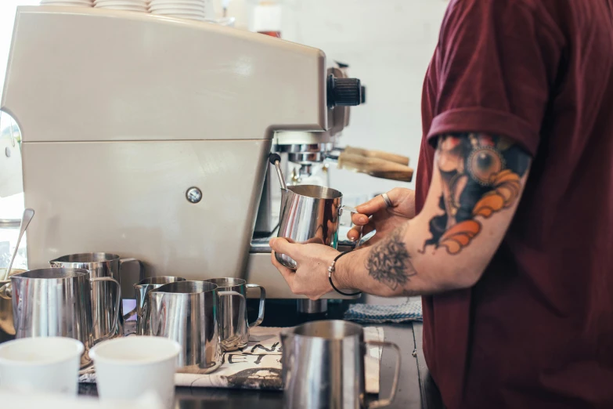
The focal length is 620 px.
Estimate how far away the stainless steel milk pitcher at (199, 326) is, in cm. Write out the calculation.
Edge pixels: (146, 305), (245, 305)
Real size: about 14.4 cm
Size in the image = 245 - 146 = 99 px
Distance = focal length * real size / size in the image = 620 * 14.4 / 99 = 90.2 cm
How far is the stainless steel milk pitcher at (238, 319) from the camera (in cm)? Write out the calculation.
Edge pixels: (234, 277), (234, 350)
Real size: about 12.2 cm
Size in the image = 350 - 277 = 73 px
Distance = focal length * real size / size in the image = 620 * 12.2 / 73 = 103.6 cm
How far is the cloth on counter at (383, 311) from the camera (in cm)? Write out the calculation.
Edge pixels: (344, 315), (422, 309)
Real size: about 16.8 cm
Size in the image = sqrt((422 - 344)^2 + (315 - 309)^2) = 78 px
Distance = focal length * real size / size in the image = 620 * 16.8 / 78 = 133.5 cm
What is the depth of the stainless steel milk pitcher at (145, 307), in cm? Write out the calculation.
Edge pixels: (175, 276), (137, 334)
Real size: about 11.1 cm
Size in the image = sqrt((175 - 137)^2 + (334 - 276)^2) = 69 px
Distance = focal length * real size / size in the image = 620 * 11.1 / 69 = 99.7 cm
